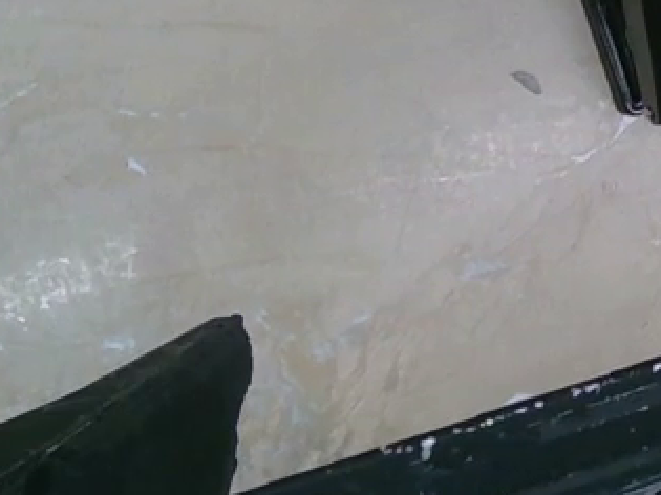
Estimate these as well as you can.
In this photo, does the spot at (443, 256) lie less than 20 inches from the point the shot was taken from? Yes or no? Yes
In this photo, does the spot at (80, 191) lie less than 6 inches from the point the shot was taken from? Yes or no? No
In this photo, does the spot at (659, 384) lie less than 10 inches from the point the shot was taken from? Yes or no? No
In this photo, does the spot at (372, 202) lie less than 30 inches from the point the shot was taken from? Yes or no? Yes
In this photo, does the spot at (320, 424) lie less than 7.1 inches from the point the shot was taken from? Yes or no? No
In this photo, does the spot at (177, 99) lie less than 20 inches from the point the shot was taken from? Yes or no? Yes
